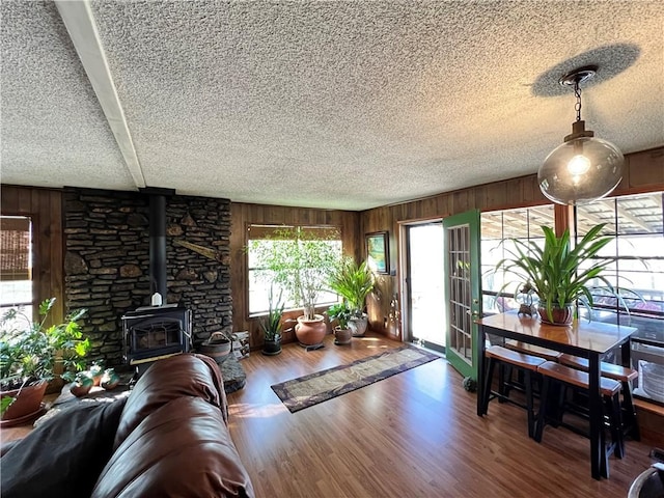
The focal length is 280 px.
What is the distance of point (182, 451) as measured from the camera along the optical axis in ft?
2.51

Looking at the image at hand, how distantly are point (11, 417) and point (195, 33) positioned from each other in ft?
12.2

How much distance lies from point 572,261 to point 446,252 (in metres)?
1.46

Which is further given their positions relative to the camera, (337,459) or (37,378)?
(37,378)

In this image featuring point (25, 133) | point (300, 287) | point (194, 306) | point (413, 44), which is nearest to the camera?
point (413, 44)

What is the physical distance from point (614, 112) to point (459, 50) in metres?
1.27

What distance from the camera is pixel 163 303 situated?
11.3 feet

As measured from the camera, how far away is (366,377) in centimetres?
336

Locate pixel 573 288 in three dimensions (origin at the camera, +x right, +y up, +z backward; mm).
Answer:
(1886, -312, -2203)

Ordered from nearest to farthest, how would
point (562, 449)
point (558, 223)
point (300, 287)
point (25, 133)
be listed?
point (25, 133), point (562, 449), point (558, 223), point (300, 287)

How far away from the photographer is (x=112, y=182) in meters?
3.01

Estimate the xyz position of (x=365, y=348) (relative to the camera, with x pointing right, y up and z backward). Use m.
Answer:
(0.52, -1.54, -4.38)

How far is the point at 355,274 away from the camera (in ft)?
16.2

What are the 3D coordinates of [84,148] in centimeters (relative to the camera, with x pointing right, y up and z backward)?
(-178, 72, -203)

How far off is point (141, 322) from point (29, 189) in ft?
6.20

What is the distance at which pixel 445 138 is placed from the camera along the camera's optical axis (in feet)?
6.39

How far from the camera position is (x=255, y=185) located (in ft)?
10.6

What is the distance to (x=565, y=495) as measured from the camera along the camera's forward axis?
1.73 m

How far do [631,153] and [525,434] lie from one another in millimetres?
2474

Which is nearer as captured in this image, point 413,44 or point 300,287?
point 413,44

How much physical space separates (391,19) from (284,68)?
1.50 ft

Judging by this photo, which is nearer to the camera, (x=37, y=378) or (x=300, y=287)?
(x=37, y=378)

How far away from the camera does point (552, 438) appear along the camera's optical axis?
7.36ft
